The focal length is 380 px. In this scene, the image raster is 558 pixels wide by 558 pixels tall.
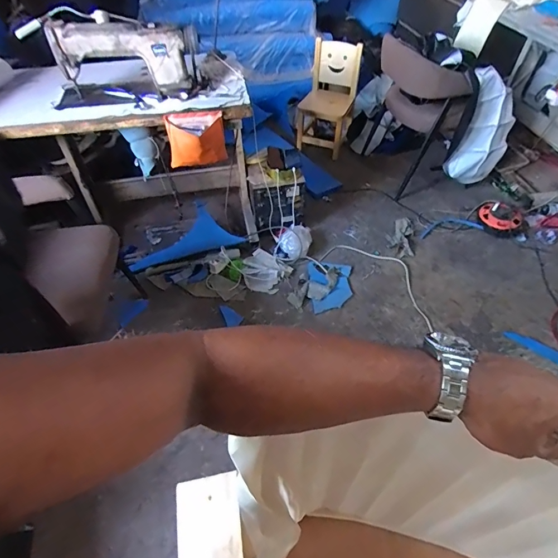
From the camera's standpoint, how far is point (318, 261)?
6.264 feet

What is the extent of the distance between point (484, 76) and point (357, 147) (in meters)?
0.837

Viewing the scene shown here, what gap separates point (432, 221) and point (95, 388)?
2167mm

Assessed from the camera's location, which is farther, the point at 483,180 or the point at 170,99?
the point at 483,180

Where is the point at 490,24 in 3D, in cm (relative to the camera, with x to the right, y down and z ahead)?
(123.0, -147.9, 219.9)

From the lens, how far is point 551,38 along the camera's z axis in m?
2.002

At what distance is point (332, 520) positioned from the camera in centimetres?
69.8

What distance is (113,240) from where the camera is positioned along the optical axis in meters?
1.355

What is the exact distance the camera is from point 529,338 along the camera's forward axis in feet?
5.262

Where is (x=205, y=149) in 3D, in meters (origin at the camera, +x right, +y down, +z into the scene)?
(-0.269, -0.478, 1.386)

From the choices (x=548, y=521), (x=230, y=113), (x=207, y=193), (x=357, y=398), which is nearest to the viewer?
(x=357, y=398)

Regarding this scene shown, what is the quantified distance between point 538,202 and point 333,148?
1.261 meters

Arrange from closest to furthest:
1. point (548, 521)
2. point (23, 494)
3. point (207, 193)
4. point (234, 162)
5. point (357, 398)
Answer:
point (23, 494) → point (357, 398) → point (548, 521) → point (234, 162) → point (207, 193)

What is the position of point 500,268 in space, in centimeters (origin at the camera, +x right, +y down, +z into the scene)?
(111.5, -5.3, 189.7)

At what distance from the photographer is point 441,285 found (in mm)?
1840

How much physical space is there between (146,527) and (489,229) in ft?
6.840

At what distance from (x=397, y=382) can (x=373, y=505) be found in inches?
18.73

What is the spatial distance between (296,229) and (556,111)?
4.479ft

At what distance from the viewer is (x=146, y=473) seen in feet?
4.133

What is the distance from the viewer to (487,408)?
283mm

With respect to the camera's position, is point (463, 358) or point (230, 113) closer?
point (463, 358)

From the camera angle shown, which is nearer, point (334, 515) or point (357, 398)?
point (357, 398)

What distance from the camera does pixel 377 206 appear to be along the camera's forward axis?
86.14 inches
